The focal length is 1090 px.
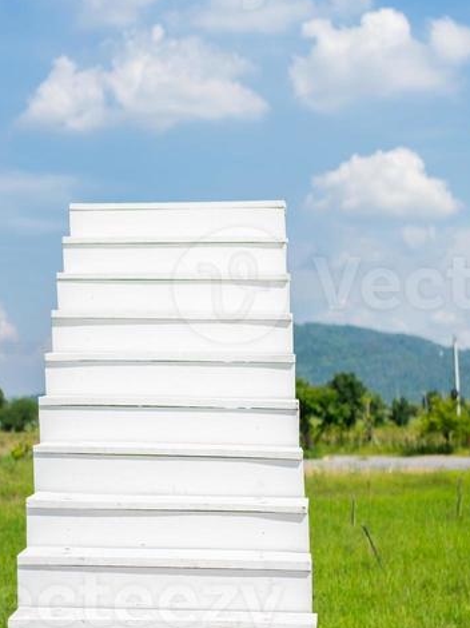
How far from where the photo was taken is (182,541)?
13.9ft

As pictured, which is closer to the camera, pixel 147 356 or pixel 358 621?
pixel 147 356

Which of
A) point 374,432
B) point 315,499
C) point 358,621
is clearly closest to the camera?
point 358,621

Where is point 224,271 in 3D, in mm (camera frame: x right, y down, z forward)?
(-45, -180, 4704)

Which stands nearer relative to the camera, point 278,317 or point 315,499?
point 278,317

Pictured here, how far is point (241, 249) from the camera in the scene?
15.8 ft

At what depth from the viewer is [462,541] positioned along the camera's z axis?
1415cm

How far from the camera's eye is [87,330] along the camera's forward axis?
469 cm

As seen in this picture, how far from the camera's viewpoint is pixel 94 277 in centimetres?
474

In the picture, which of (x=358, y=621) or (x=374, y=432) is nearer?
(x=358, y=621)

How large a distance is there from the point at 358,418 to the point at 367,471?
2196cm

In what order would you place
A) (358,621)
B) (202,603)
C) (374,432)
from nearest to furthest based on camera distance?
(202,603) → (358,621) → (374,432)

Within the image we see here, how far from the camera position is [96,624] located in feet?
13.0

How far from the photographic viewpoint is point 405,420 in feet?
185

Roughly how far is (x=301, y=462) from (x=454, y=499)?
15.5 m

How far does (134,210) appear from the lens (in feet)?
16.4

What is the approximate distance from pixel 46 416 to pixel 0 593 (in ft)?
22.7

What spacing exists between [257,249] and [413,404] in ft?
199

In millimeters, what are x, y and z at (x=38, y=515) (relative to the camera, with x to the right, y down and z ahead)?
(-763, 779, 4182)

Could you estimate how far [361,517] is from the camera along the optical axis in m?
16.5

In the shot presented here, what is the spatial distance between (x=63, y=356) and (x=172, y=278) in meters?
0.58

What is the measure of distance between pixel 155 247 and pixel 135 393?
26.9 inches

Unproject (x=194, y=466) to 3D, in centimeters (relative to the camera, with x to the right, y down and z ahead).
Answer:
(-16, 61, 434)
